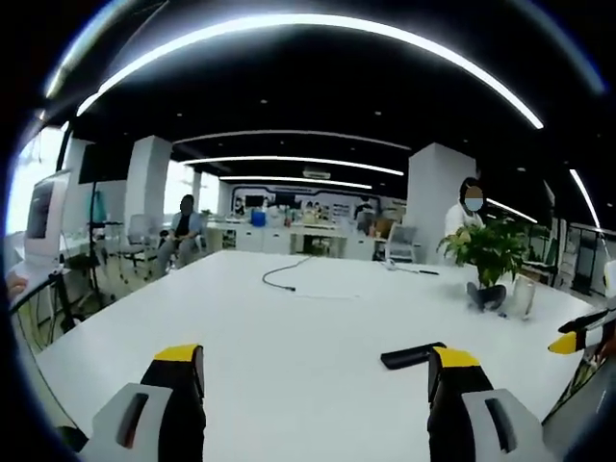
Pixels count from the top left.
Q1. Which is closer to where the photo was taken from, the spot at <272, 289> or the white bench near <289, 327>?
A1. white bench near <289, 327>

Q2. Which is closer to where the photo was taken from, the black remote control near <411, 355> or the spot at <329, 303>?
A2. black remote control near <411, 355>

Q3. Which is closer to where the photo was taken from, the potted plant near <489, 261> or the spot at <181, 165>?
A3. potted plant near <489, 261>

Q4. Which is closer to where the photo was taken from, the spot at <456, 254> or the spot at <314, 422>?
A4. spot at <314, 422>

